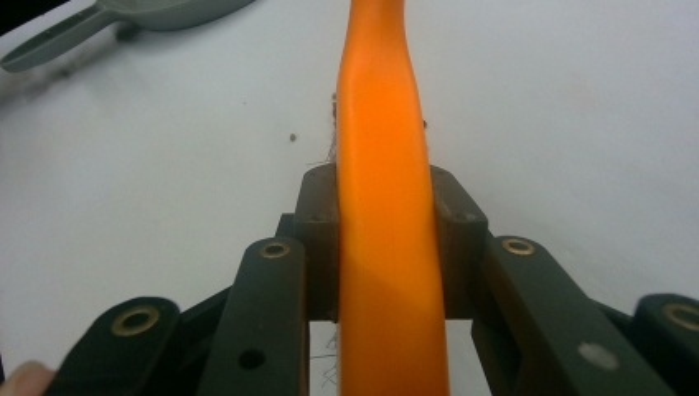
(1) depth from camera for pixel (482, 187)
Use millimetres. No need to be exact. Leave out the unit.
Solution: 200
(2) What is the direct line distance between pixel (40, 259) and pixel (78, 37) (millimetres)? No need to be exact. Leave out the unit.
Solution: 227
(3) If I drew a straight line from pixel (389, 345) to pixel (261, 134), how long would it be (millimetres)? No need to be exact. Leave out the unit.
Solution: 214
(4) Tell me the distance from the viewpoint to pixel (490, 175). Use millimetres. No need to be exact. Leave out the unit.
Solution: 203
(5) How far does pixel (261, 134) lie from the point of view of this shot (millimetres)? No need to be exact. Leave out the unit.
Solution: 258
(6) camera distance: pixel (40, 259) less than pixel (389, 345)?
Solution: No.
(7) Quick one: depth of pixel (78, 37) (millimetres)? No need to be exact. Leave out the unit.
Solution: 339
